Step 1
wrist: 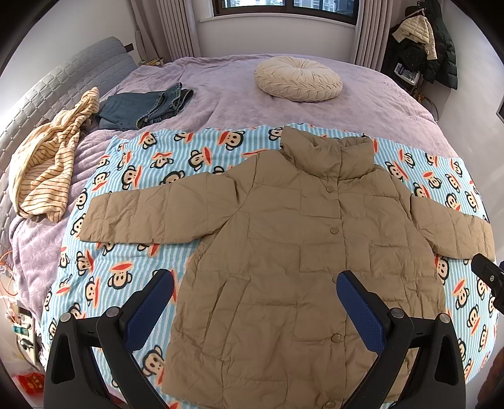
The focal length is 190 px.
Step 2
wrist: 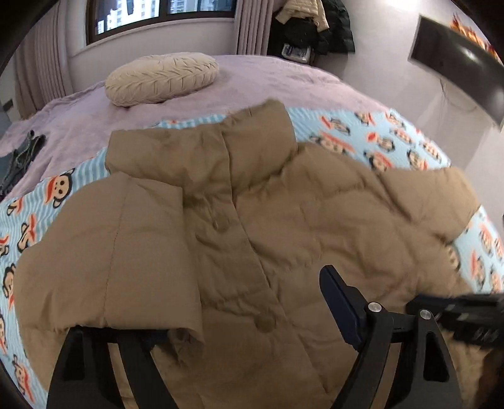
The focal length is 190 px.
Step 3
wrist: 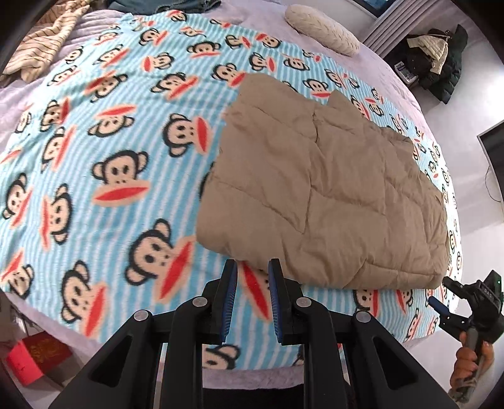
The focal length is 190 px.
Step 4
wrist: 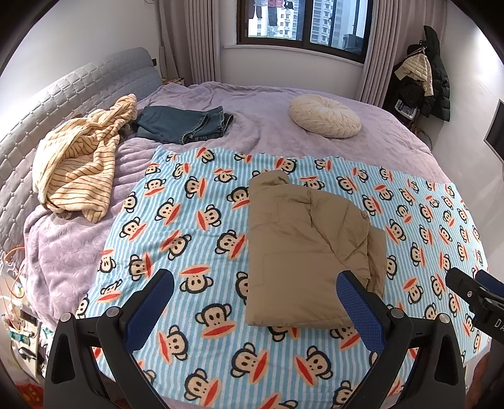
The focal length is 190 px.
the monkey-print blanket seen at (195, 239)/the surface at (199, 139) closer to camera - The monkey-print blanket seen at (195, 239)
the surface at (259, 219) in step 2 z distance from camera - 18.5cm
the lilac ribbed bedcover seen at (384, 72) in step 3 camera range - 69.0cm
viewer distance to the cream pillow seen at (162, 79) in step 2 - 34.4cm
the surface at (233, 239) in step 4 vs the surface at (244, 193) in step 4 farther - The surface at (244, 193) in step 4
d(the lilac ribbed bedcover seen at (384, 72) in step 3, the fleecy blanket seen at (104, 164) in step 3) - 129.4cm
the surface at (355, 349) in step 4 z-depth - 28.7cm
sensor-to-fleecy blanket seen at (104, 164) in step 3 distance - 18.1cm
